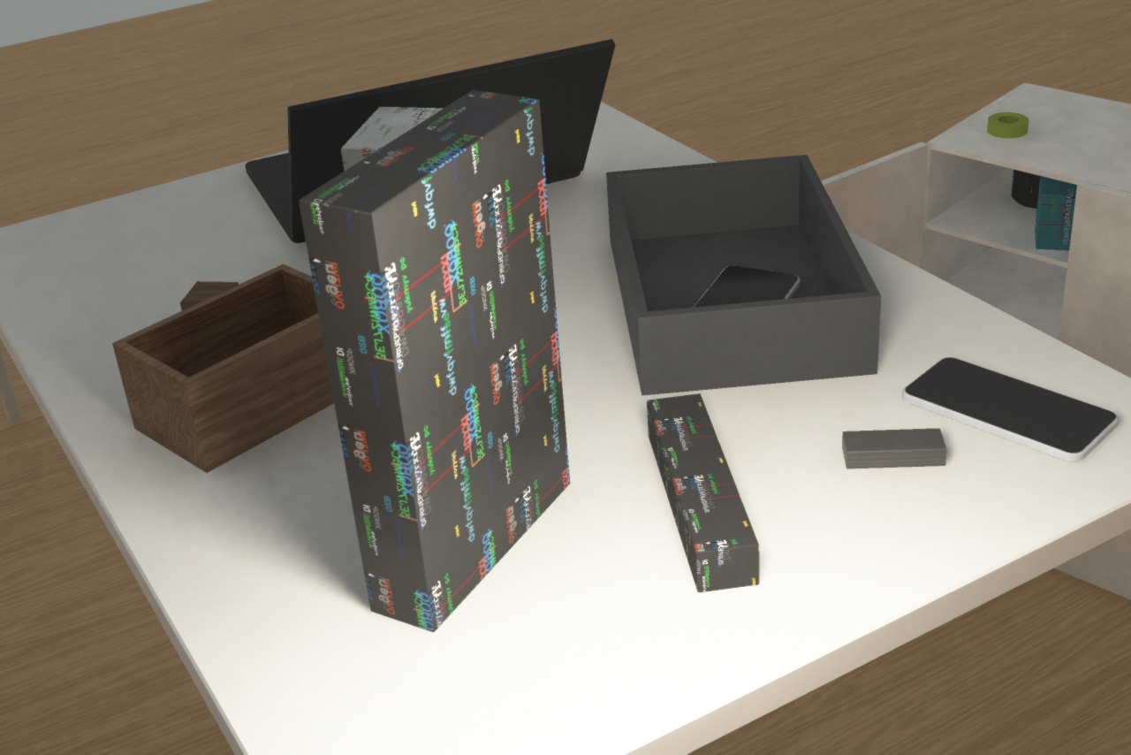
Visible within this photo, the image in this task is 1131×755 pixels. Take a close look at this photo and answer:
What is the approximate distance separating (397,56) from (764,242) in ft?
12.13

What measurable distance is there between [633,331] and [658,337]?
0.06m

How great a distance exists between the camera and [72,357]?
4.498ft

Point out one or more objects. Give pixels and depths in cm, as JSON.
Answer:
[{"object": "box", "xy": [702, 494], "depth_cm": 106.0}]

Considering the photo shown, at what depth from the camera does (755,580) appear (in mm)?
1023

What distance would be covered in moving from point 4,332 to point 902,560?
88.2 cm

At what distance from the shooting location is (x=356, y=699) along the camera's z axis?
37.62 inches

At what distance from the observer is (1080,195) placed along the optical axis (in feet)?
7.05

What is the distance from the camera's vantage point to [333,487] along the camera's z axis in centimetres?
116.2

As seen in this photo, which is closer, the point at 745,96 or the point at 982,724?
the point at 982,724

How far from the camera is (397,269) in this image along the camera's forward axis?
34.55 inches

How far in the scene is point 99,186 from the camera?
417.0cm

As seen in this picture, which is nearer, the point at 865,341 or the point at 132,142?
the point at 865,341

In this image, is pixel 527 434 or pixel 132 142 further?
pixel 132 142

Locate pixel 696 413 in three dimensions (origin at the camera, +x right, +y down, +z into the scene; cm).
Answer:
(10.2, 2.8, 115.2)

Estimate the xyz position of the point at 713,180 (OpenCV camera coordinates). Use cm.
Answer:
(14.7, -19.5, 146.7)

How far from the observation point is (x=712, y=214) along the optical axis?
1486mm

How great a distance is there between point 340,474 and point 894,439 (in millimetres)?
434
